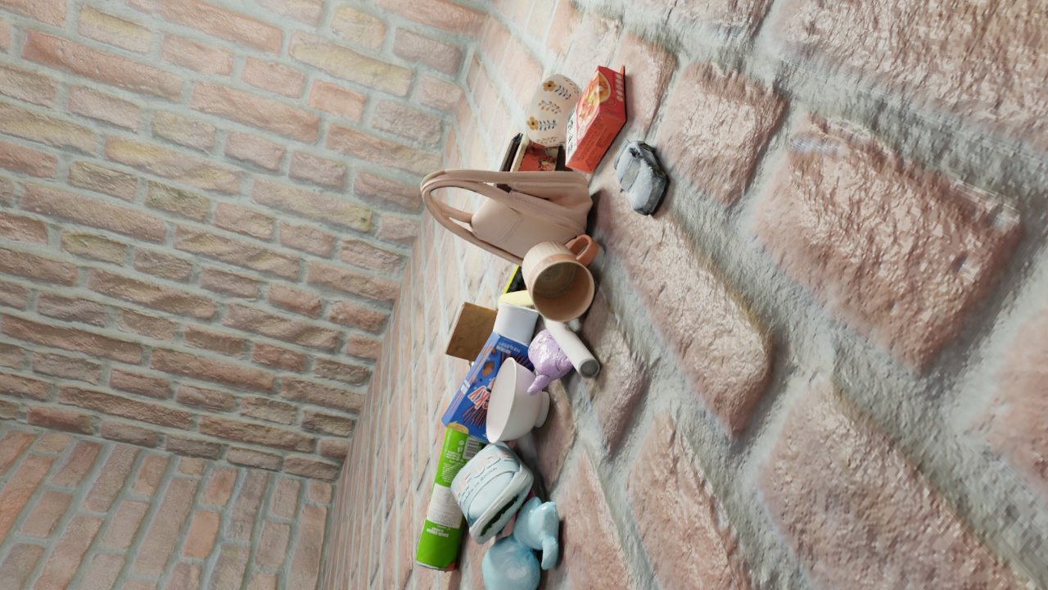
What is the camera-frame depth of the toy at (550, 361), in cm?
100.2
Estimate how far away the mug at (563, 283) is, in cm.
100.1
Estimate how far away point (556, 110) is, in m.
1.156
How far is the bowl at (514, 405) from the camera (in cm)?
103.4
